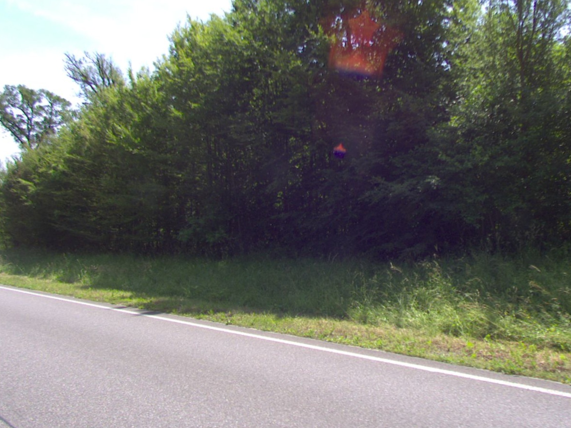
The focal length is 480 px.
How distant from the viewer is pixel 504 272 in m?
10.1

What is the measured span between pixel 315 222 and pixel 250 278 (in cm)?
274

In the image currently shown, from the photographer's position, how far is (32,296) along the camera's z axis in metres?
14.3

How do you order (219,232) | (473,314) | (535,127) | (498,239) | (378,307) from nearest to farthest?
1. (473,314)
2. (378,307)
3. (535,127)
4. (498,239)
5. (219,232)

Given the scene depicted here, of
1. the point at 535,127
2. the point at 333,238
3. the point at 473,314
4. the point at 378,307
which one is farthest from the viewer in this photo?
the point at 333,238

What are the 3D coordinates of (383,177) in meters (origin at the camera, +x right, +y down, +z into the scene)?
(2.95, -1.05, 14.25)

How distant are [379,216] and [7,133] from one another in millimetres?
84713

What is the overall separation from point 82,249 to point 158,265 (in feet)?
56.5

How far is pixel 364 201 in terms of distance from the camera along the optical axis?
14606 mm

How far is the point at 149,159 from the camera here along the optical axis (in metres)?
22.7

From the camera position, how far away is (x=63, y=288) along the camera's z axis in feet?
53.4

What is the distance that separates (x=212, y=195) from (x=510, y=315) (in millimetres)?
15854

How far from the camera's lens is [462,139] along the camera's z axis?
11780mm

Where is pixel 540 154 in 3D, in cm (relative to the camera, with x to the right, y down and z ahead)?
(603, -138, 1100)

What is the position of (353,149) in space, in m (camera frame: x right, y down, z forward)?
(2.10, -1.93, 14.74)

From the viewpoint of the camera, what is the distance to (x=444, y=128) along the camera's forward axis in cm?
1218

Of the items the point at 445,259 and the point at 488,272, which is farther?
the point at 445,259

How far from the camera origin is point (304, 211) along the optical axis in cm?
1774

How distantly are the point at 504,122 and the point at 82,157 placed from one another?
23.4 meters

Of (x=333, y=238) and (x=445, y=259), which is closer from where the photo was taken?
(x=445, y=259)

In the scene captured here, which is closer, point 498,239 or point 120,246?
point 498,239

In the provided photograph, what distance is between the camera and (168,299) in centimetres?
1236

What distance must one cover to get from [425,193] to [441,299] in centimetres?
405
